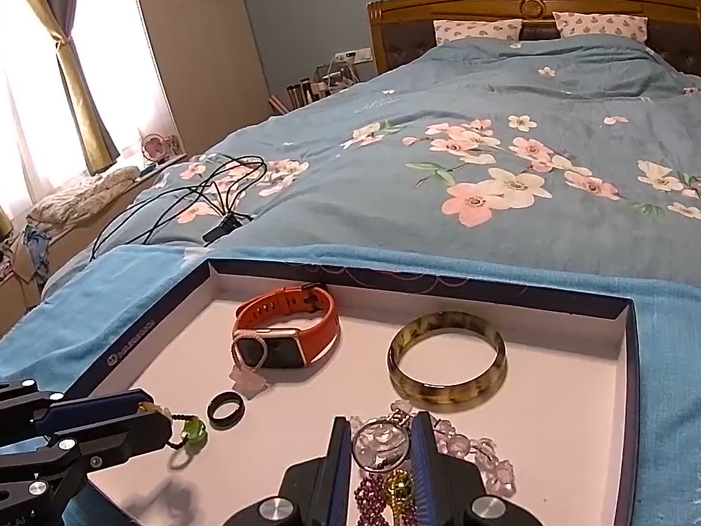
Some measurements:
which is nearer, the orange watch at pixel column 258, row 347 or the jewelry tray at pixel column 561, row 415 The jewelry tray
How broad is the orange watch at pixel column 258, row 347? 6.3 cm
